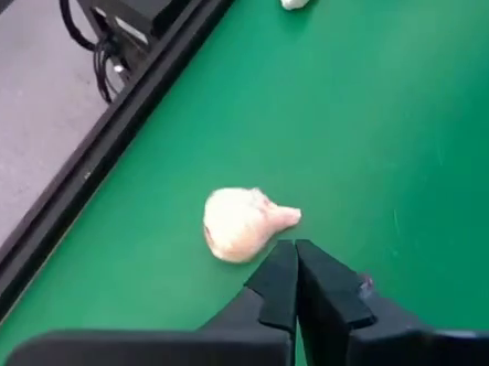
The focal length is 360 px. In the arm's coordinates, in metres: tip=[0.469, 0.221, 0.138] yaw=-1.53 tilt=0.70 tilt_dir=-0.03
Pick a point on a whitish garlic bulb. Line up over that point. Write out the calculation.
Whitish garlic bulb: at (243, 218)
Spot straight below the gripper: (267, 298)
Gap right in the picture ≈ -0.016 m
Gap up in the picture ≈ 0.044 m
Picture right, in the arm's axes = (cos(yaw), sin(yaw)) = (cos(-1.53), sin(-1.53)) = (0.041, -0.999)
Picture up, in the arm's axes = (-sin(yaw), cos(yaw)) = (0.999, 0.041)
Move = gap right × picture right + gap up × picture up = -0.016 × (0.041, -0.999) + 0.044 × (0.999, 0.041) = (0.043, 0.018) m
New position = tip + move = (0.469, 0.221) + (0.043, 0.018) = (0.512, 0.239) m
Length of the move = √(0.043² + 0.018²) = 0.047 m
Lined up before moving (within 0.02 m)? 0.047 ≥ 0.02, so no
